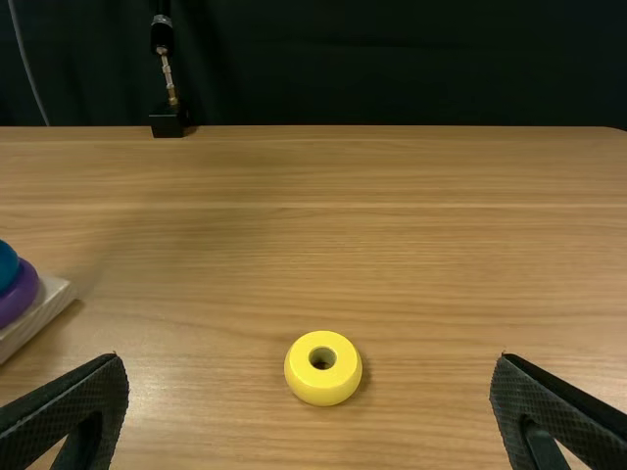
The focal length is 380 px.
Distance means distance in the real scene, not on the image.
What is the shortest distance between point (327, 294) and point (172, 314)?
0.123m

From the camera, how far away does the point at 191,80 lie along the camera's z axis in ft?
2.234

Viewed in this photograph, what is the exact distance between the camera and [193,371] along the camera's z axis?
25.6 centimetres

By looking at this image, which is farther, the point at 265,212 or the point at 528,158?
the point at 528,158

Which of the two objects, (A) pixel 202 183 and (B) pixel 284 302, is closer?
(B) pixel 284 302

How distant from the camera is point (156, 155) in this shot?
52.5 cm

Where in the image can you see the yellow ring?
(323,366)

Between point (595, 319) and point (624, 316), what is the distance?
2.4 cm

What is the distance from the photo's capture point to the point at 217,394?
24.3 centimetres

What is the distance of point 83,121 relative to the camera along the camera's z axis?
73.4 cm

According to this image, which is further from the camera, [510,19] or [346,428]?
[510,19]

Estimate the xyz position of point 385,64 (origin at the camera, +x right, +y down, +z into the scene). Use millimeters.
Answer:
(132, -292, 639)

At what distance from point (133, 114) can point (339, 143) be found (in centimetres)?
42.4

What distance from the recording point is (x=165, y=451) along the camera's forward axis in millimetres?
215

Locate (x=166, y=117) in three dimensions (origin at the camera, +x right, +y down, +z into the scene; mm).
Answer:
(-207, -175, 556)

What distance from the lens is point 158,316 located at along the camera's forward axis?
29.5 cm

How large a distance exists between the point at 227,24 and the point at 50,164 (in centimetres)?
35.2

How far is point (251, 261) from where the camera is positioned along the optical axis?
1.133 ft
